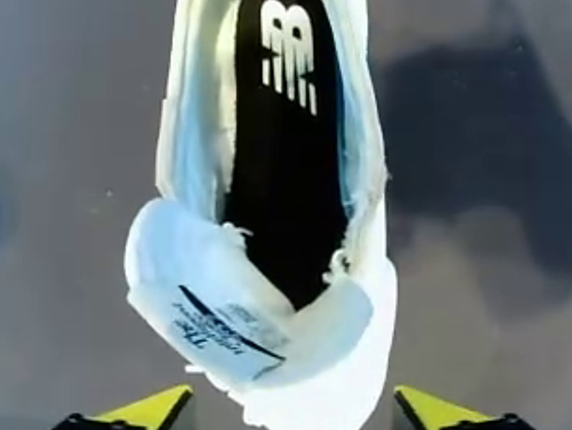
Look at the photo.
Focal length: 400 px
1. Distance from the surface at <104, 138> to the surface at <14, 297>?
About 17.2 cm, straight-line.
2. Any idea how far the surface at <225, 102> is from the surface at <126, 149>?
Close to 9.0 cm.
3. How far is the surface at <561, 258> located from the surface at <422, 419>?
Roughly 20.1 cm in a straight line.
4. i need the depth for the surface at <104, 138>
Approximately 24.7 cm.
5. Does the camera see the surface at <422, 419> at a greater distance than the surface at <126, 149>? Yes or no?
no
